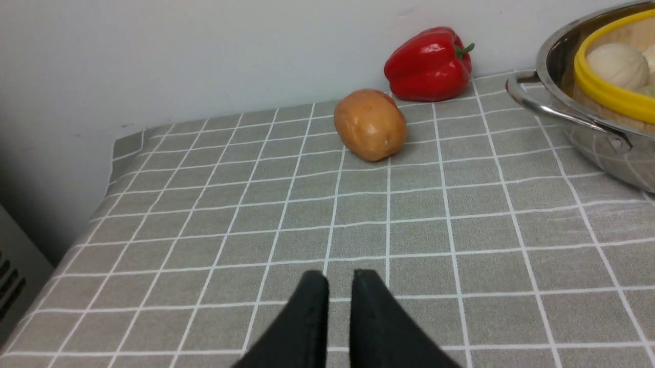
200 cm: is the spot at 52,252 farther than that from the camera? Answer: No.
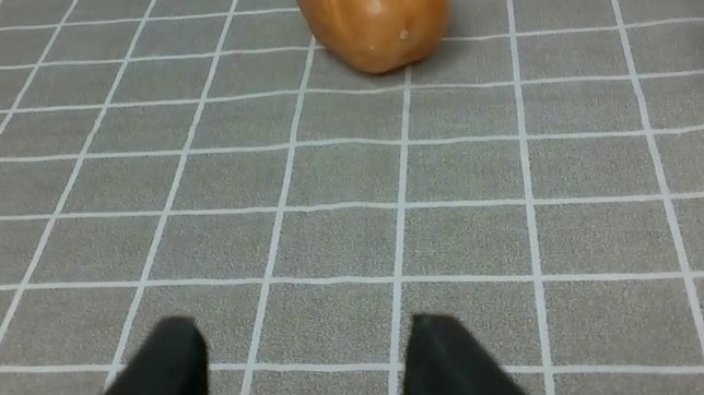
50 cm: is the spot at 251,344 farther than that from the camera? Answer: No.
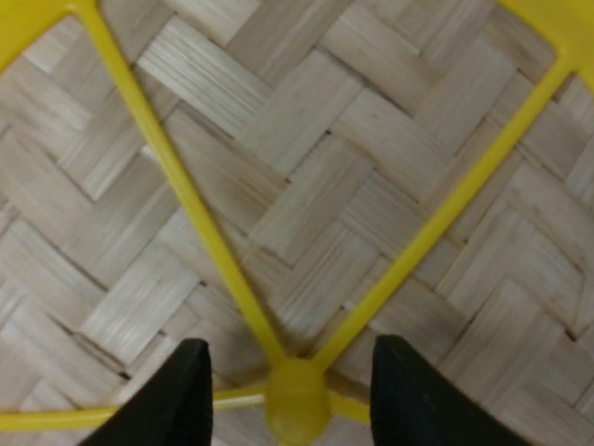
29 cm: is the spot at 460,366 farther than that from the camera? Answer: No.
